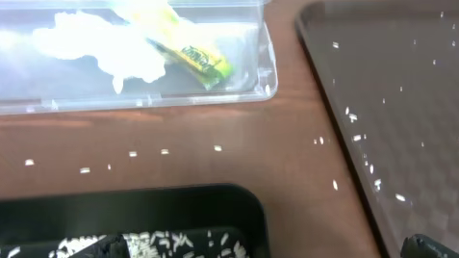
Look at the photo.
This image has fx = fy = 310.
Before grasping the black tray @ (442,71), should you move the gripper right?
Yes

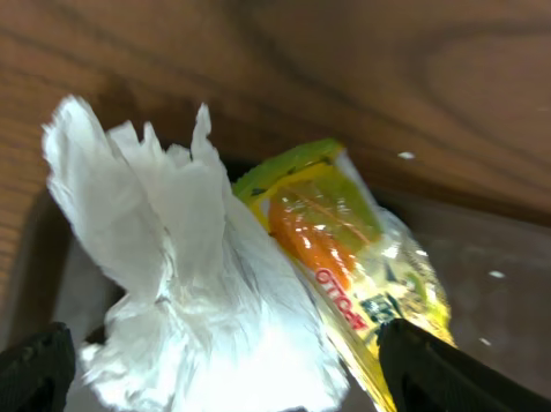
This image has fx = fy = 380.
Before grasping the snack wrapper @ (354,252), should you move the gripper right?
Yes

